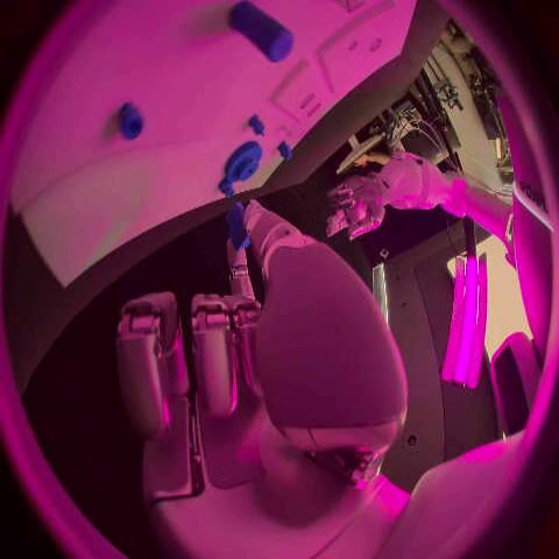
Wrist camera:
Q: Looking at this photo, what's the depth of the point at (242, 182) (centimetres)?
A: The range from the camera to the point at (242, 182) is 27.1 centimeters.
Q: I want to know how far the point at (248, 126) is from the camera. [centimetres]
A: The depth of the point at (248, 126) is 14.9 centimeters.
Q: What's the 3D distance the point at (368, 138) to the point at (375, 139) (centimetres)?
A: distance from the point at (368, 138) to the point at (375, 139) is roughly 12.5 centimeters
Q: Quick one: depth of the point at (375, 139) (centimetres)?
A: The image puts the point at (375, 139) at a depth of 111.0 centimeters.
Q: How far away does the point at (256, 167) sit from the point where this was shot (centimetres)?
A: The image puts the point at (256, 167) at a depth of 21.6 centimeters.
